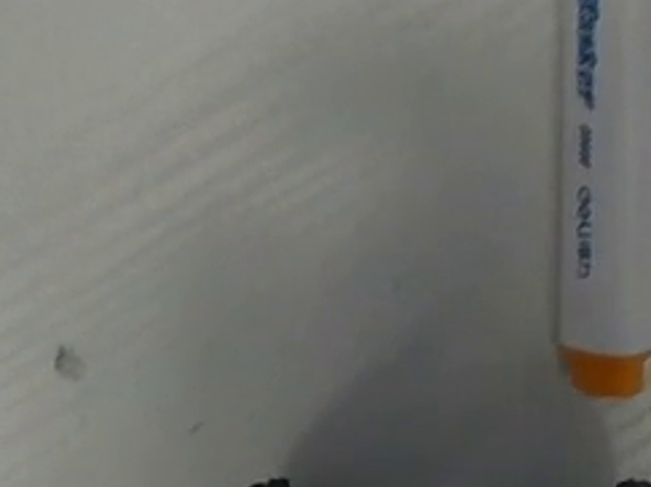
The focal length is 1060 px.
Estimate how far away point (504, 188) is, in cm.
15.0
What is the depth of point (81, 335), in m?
0.150
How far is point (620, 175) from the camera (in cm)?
15.0
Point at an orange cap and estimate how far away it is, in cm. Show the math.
Location: (596, 373)
Edges: (570, 372), (645, 377)
Span in pixels = √((645 - 570)² + (377 - 372)²) = 75 px
Physical span ≈ 1.1 cm
Distance = focal length · physical span / span in pixels = 1060 · 1.1 / 75 = 15.5 cm
